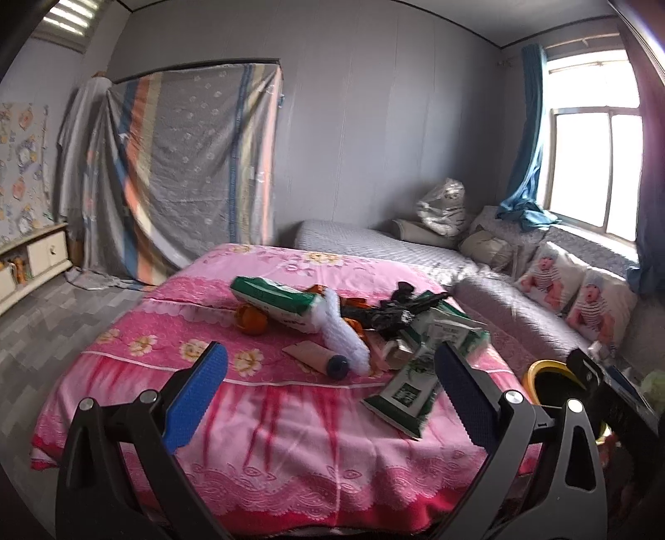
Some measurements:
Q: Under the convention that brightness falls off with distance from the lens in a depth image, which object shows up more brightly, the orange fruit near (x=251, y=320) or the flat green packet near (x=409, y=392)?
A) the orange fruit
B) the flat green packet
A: B
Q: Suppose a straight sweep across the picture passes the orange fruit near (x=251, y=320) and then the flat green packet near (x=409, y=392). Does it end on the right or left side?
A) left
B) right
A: B
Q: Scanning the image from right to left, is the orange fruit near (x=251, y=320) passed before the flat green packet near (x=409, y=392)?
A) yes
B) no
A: B
